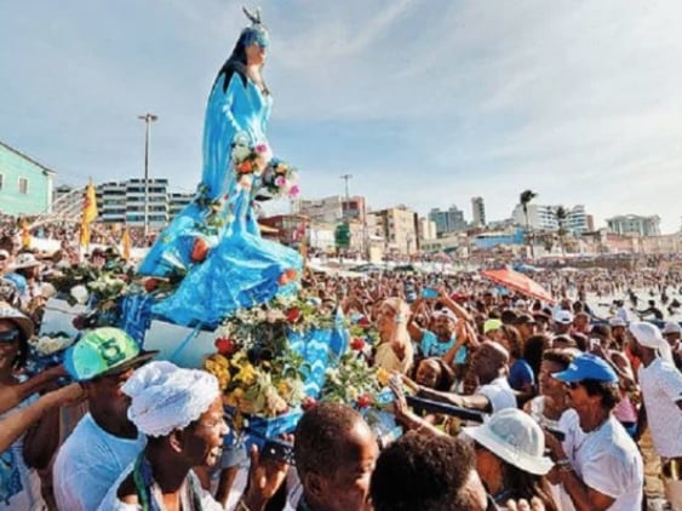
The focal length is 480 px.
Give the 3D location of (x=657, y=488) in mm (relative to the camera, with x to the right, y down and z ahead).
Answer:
(3453, 2547, 5230)

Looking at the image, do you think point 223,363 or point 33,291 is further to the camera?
point 33,291

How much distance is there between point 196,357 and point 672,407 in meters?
3.73

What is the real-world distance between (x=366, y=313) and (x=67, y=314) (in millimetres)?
4760

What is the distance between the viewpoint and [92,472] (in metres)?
1.88

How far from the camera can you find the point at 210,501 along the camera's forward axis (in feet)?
6.32

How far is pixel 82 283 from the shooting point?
3.91 metres

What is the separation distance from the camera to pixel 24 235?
38.7ft

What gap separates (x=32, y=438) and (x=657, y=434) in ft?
14.6

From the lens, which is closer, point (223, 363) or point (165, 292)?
point (223, 363)

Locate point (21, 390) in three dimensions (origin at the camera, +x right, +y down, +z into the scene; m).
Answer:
(-1.64, 0.69, 2.46)

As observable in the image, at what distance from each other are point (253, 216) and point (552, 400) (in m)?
2.72

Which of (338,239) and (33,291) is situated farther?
(338,239)

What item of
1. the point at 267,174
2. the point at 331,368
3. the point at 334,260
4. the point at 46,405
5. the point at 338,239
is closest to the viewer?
the point at 46,405

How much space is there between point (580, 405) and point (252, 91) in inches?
137

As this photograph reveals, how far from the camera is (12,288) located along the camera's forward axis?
16.0 ft

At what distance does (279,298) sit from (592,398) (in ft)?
6.61

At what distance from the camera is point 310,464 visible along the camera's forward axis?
1657 millimetres

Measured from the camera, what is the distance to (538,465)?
78.1 inches

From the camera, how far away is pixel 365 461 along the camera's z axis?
1.68 metres

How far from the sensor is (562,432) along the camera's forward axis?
9.48 ft

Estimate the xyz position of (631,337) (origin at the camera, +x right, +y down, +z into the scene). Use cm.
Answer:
(299, 84, 492)

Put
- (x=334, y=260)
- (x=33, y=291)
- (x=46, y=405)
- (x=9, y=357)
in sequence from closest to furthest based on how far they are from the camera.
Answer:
1. (x=46, y=405)
2. (x=9, y=357)
3. (x=33, y=291)
4. (x=334, y=260)
